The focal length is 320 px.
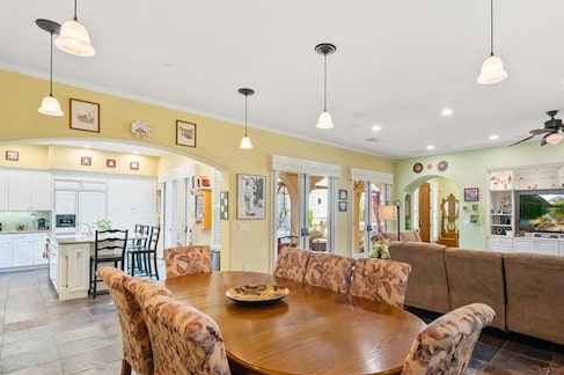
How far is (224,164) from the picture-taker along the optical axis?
536 cm

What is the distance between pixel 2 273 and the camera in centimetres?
722

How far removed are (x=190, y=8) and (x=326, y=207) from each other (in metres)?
5.04

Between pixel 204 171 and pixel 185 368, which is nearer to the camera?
pixel 185 368

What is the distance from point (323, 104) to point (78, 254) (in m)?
4.39

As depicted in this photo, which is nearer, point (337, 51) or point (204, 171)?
point (337, 51)

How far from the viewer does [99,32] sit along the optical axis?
301cm

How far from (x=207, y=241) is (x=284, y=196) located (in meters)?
1.71

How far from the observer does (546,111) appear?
4480 mm

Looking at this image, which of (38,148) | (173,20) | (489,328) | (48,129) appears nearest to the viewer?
(173,20)

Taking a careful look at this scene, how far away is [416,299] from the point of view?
3801 mm

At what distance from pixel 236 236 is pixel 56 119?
2.77 meters

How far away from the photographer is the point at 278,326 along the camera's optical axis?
172cm

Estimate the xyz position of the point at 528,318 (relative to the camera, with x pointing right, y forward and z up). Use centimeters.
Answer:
(244, 287, -129)

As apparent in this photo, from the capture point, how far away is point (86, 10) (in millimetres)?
2684

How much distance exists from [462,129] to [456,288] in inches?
133

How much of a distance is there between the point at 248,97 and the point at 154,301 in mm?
3487

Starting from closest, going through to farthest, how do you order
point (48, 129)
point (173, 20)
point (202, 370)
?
point (202, 370) → point (173, 20) → point (48, 129)

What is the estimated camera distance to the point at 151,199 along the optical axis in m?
9.20

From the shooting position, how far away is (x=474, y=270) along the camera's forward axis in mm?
3186

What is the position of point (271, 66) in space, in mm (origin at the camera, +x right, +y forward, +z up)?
(-84, 3491, 1249)

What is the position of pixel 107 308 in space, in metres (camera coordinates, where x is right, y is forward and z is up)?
(-2.38, 4.67, -1.69)

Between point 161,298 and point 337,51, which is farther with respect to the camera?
point 337,51
